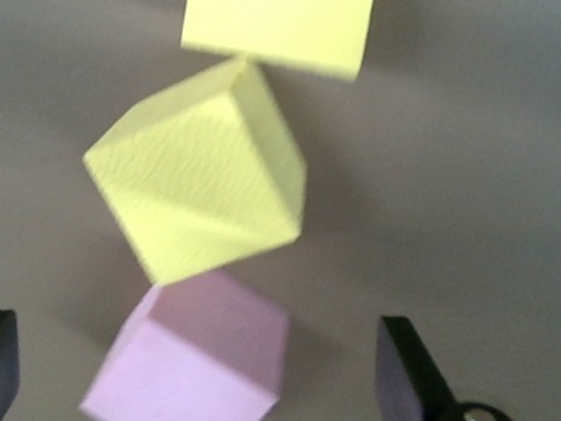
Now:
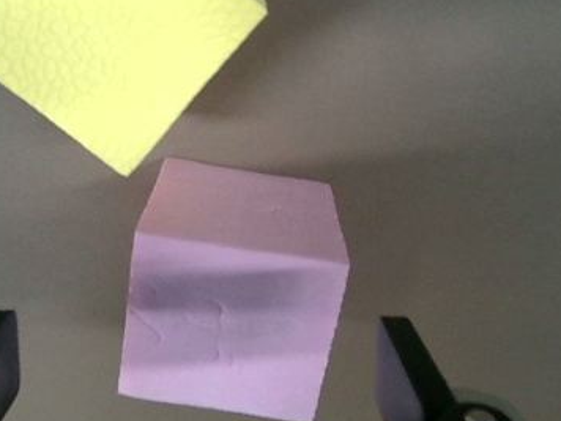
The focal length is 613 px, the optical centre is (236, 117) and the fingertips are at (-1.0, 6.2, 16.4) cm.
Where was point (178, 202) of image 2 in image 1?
[180, 298]
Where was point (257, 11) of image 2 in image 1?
[287, 229]
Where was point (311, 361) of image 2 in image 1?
out of view
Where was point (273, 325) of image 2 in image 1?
[207, 412]
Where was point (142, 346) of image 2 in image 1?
[112, 386]
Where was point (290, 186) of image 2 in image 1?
[260, 307]
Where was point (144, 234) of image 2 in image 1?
[150, 322]
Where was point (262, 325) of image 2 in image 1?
[199, 409]
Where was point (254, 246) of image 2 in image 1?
[219, 358]
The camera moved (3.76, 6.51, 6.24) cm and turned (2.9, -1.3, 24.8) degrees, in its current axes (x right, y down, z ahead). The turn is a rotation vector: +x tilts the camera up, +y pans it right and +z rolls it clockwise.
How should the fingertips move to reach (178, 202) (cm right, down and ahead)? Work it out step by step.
Match in image 1: (180, 298)
Lens distortion: small
With the camera's turn undone = (180, 298) rotated by (-2.9, 1.3, -24.8) degrees = (282, 335)
Disparity in y = 335 − 202 = 133 px
Pixels from centre = 335 − 117 = 218 px
Depth = (focal length × move down − pixels from centre × move ahead) / disparity = (613 × 6.51 − 218 × 6.24) / 133 = (3990.63 − 1360.32) / 133 = 2630.31 / 133 = 19.8 cm
Right of the camera = (x − centre x) × depth / focal length = (178 − 236) × 19.8 / 613 = -1.9 cm
Down from the camera = (y − centre y) × depth / focal length = (202 − 117) × 19.8 / 613 = 2.7 cm
Offset = (right, down, depth) − fingertips = (-1.9, 2.7, 19.8) − (-1.0, 6.2, 16.4) = (-0.9, -3.5, 3.4) cm
Would the fingertips close on that exact spot? no
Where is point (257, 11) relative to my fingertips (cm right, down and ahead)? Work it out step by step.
Match in image 1: (287, 229)
Lens distortion: small
With the camera's turn undone = (287, 229) rotated by (-2.9, 1.3, -24.8) degrees = (351, 226)
Disparity in y = 226 − 11 = 215 px
Pixels from centre = 226 − 117 = 109 px
Depth = (focal length × move down − pixels from centre × move ahead) / disparity = (613 × 6.51 − 109 × 6.24) / 215 = (3990.63 − 680.16) / 215 = 3310.47 / 215 = 15.4 cm
Right of the camera = (x − centre x) × depth / focal length = (257 − 236) × 15.4 / 613 = 0.5 cm
Down from the camera = (y − centre y) × depth / focal length = (11 − 117) × 15.4 / 613 = -2.7 cm
Offset = (right, down, depth) − fingertips = (0.5, -2.7, 15.4) − (-1.0, 6.2, 16.4) = (1.5, -8.9, -1.0) cm
Would the fingertips close on that exact spot? no
